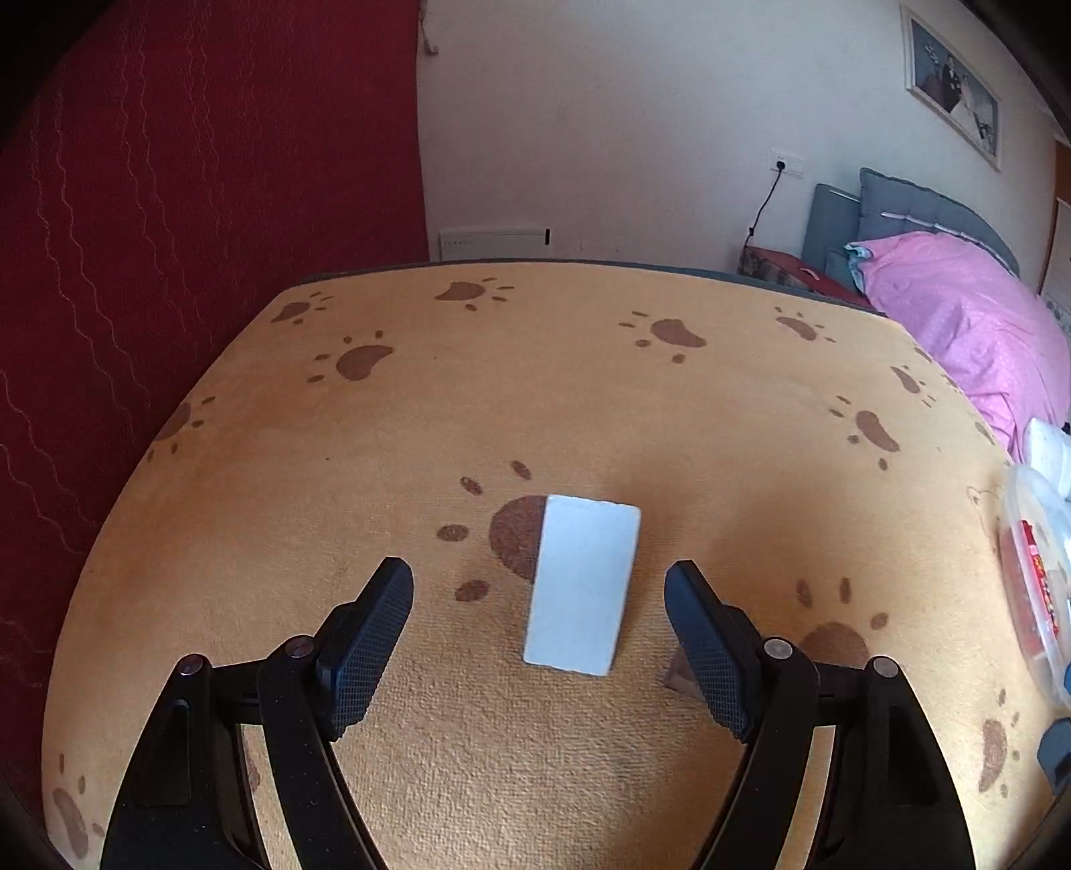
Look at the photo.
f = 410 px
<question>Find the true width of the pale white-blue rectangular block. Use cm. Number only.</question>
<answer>2.9</answer>
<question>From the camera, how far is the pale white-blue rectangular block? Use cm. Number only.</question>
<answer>12.3</answer>
